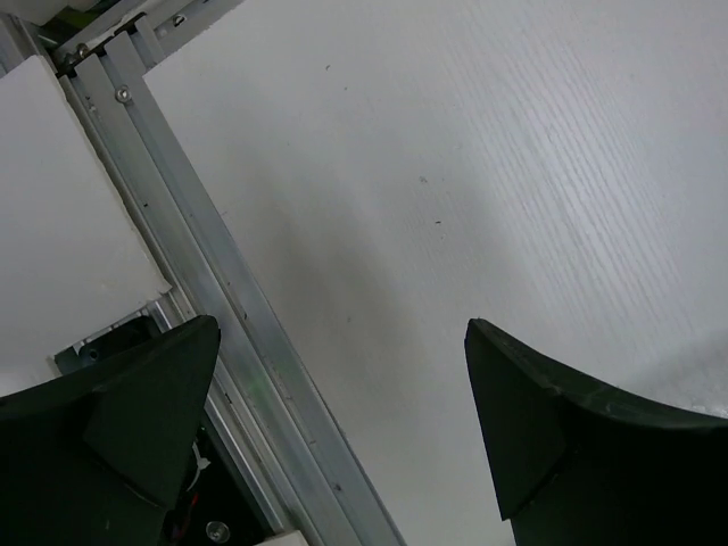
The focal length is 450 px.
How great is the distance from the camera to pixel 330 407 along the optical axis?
1.053 feet

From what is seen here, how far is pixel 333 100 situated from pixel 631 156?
18.1cm

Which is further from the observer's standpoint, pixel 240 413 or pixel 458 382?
pixel 240 413

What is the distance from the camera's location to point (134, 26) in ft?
1.036

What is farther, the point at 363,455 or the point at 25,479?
the point at 363,455

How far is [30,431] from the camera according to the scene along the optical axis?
0.216 ft

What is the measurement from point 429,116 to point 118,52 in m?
0.228

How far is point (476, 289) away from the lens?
0.287 metres

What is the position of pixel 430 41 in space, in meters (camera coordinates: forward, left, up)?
(0.264, -0.045, 0.141)

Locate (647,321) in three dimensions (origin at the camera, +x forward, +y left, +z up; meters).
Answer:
(0.272, -0.180, -0.027)

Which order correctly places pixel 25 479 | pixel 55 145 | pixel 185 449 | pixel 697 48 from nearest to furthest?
pixel 25 479 → pixel 185 449 → pixel 697 48 → pixel 55 145

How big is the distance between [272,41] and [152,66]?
0.095 meters

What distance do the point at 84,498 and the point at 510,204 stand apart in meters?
0.256

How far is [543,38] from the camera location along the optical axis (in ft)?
0.833

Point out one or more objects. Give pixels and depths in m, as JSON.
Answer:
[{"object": "aluminium rail", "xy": [216, 284], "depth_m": 0.324}]

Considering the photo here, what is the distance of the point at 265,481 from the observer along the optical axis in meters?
0.341

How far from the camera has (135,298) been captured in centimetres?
32.8

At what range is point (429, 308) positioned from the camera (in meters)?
0.295
